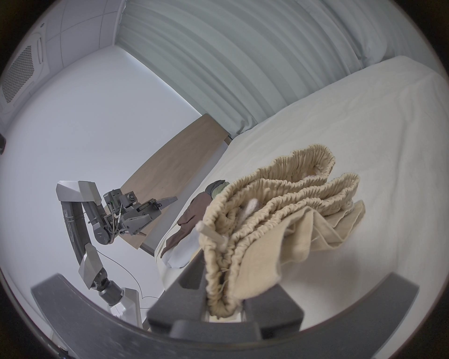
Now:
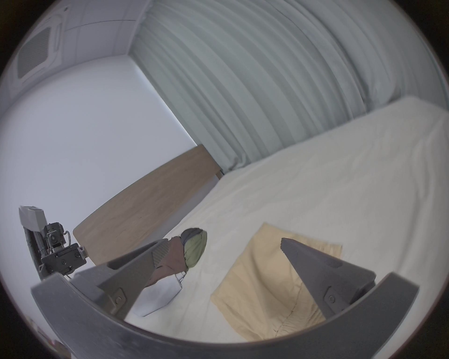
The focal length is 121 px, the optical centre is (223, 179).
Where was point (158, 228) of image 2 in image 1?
[181, 193]
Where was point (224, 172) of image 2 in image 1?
[232, 137]
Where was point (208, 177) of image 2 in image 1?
[218, 144]
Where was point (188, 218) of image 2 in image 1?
[208, 178]
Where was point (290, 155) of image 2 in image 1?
[295, 109]
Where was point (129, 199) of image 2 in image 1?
[149, 172]
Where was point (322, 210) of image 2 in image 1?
[327, 138]
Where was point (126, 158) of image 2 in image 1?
[138, 137]
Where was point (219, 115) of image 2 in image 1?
[221, 82]
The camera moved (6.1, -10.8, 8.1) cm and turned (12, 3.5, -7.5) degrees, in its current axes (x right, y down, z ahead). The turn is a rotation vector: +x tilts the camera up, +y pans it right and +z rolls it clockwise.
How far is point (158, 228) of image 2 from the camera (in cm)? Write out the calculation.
Match in image 1: (181, 193)
Lens distortion: too large to triangulate
Depth ≈ 86.5 cm
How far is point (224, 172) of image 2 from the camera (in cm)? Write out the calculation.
Match in image 1: (232, 137)
Lens distortion: small
Without the rotation = (232, 137) rotated by (-12, -3.5, 7.5) degrees = (228, 165)
Disparity in y = 165 - 172 = -7 px, too small to triangulate
Depth ≈ 143.7 cm
